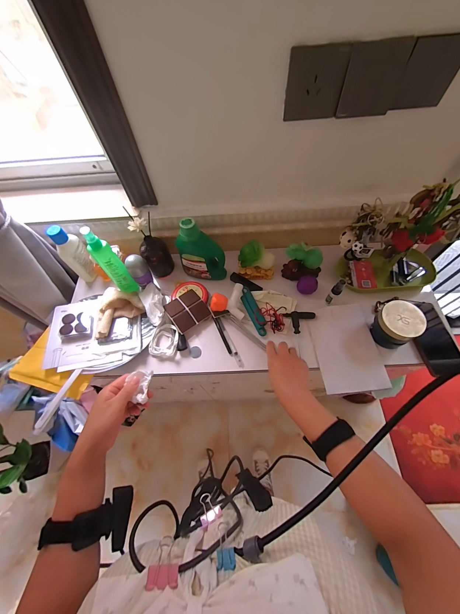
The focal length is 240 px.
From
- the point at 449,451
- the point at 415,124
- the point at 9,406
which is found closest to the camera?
the point at 415,124

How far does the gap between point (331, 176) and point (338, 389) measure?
44.9 cm

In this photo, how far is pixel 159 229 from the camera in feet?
1.961

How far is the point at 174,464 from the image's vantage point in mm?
1273

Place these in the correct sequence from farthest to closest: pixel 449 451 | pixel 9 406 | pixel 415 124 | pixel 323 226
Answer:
1. pixel 449 451
2. pixel 9 406
3. pixel 323 226
4. pixel 415 124

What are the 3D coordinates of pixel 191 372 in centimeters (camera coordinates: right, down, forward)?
(-8.4, 14.2, 52.8)

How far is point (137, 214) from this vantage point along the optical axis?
1.893 ft

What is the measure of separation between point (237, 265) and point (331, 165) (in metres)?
0.294

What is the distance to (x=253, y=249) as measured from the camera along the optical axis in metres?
0.558

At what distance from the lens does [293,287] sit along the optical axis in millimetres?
611

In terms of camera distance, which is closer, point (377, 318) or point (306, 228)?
point (377, 318)

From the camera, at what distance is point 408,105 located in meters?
0.400

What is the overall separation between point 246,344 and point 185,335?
0.142 meters

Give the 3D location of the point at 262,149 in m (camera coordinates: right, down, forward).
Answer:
(0.074, -0.353, 0.545)

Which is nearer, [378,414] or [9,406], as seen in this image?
[9,406]

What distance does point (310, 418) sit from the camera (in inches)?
15.46

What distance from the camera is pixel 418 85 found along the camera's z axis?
0.377 meters

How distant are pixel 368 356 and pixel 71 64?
0.706m

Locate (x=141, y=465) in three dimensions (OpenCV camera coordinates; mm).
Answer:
(-454, 813, 1245)

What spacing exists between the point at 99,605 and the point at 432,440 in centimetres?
163.6

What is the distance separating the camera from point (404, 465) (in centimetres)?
121.5

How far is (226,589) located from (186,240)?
50.0 cm

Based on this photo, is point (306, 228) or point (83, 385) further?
point (306, 228)
